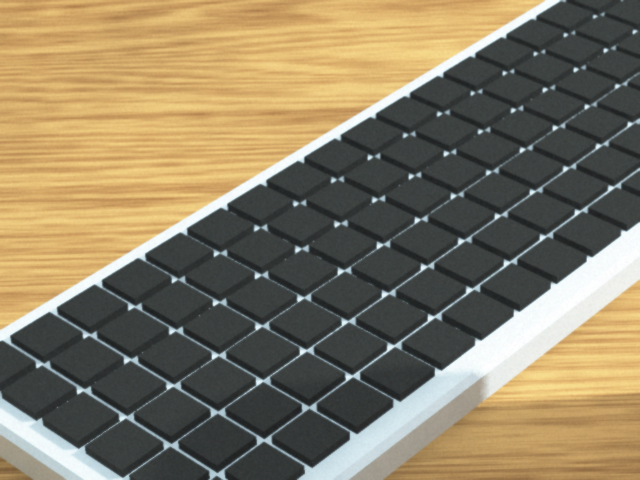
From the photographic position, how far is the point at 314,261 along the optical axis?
61.0cm

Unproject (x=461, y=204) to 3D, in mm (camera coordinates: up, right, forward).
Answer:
(12, 48, 634)

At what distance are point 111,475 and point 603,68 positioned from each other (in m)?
0.27

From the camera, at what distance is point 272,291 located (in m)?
0.60

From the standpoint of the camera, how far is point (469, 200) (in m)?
0.64

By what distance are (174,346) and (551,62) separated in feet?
0.69

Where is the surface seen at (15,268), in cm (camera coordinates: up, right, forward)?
(-1.0, -10.4, 64.3)

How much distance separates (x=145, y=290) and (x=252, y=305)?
0.118 ft

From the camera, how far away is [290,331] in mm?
581

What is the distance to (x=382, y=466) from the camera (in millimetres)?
544

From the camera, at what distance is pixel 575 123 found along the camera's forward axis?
673 mm

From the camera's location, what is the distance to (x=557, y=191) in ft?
2.09

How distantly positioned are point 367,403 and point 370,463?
0.02m

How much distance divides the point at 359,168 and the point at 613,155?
0.09 metres

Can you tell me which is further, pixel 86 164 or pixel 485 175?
pixel 86 164

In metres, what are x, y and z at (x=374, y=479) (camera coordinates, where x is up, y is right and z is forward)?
(-0.069, 0.016, 0.543)

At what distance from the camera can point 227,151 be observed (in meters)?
0.70

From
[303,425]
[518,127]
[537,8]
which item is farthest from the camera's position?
[537,8]

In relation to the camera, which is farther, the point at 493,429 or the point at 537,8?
the point at 537,8

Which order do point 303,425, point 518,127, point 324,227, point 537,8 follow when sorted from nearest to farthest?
point 303,425
point 324,227
point 518,127
point 537,8

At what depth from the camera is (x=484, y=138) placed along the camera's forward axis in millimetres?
667

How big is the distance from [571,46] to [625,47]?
0.067ft
